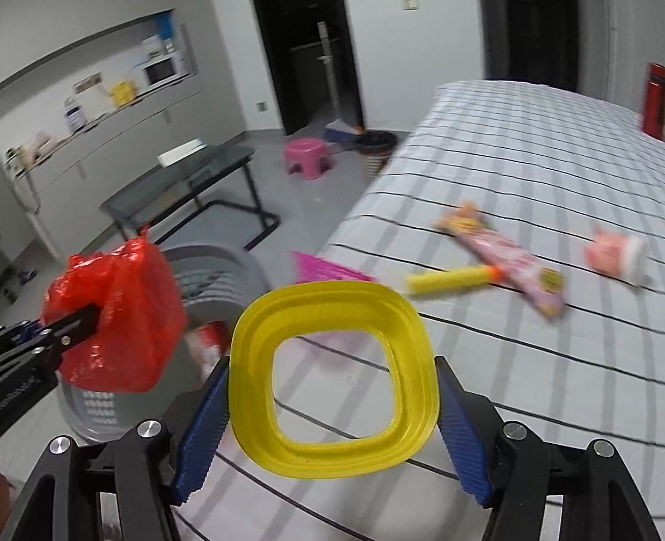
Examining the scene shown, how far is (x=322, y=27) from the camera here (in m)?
1.721

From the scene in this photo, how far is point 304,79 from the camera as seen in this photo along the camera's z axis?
108.45 inches

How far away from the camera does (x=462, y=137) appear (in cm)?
43.3

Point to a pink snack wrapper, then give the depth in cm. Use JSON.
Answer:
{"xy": [517, 258], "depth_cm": 21.2}

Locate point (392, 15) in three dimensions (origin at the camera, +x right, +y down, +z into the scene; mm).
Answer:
(393, -1707, 1690)

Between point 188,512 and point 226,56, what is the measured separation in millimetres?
3264

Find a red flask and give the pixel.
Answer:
(655, 99)

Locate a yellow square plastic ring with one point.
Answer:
[330,377]

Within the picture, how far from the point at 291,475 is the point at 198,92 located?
2.990 metres

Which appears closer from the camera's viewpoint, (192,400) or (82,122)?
(192,400)

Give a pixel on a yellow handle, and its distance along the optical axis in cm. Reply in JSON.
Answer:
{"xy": [447, 276], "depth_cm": 22.2}

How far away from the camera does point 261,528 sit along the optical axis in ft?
0.416

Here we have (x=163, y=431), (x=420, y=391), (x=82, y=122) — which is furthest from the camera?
(x=82, y=122)

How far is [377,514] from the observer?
4.99 inches

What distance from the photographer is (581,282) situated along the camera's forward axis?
0.206m

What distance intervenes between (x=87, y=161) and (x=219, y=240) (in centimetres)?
124.1

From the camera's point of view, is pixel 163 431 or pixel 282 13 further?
pixel 282 13

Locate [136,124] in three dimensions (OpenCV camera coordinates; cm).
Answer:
(-146.1, -111.0, 198.6)

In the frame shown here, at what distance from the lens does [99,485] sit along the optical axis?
54 millimetres

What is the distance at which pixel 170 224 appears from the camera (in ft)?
6.392

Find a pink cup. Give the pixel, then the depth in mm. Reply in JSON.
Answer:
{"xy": [614, 255], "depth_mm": 191}

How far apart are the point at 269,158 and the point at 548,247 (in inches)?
97.71

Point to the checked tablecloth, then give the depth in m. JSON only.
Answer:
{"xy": [545, 403], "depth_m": 0.149}
